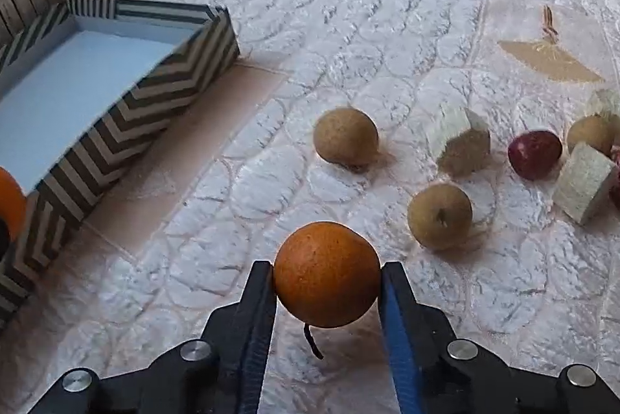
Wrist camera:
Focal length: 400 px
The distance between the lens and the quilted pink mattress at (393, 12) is 26.7 centimeters.
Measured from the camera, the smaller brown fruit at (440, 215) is 13.7 centimeters away.
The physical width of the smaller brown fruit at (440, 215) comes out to 2.5 centimeters.
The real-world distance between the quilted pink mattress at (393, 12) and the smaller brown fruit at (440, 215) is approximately 18.4 centimeters.
